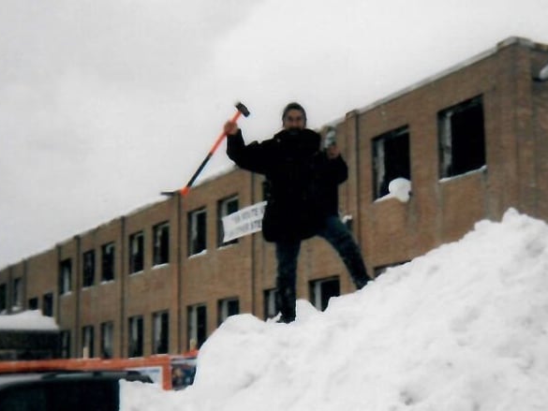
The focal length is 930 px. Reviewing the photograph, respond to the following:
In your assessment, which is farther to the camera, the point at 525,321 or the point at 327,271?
the point at 327,271

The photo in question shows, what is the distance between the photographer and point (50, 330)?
42540mm

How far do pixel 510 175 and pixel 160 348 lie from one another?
18.3 metres

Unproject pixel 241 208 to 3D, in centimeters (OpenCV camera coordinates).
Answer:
(-97, 8, 2774)

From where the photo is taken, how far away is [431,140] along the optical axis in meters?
20.1

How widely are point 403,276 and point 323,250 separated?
16.4 m

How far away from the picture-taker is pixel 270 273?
25944mm

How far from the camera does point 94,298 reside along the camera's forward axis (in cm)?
3915

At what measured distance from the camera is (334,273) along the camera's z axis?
906 inches

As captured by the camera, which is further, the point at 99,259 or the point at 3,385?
the point at 99,259

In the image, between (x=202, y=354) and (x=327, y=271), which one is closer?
(x=202, y=354)

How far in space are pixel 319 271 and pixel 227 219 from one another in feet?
8.85

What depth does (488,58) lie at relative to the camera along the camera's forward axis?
1881 cm

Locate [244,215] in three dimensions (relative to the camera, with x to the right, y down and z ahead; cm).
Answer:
(-76, 27, 2444)

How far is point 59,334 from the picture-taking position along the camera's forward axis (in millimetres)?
42594

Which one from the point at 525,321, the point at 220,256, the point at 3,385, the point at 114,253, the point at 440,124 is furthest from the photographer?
the point at 114,253

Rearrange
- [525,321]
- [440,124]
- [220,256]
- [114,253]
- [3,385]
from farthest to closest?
[114,253], [220,256], [440,124], [3,385], [525,321]

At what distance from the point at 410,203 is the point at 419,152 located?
1169 millimetres

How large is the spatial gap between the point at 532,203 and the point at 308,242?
7.32 meters

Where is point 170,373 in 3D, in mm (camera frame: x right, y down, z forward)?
(-1527, 2464, 13749)

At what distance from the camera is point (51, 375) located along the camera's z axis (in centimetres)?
711

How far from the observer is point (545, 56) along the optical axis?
1882 cm

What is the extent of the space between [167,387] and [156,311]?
20294mm
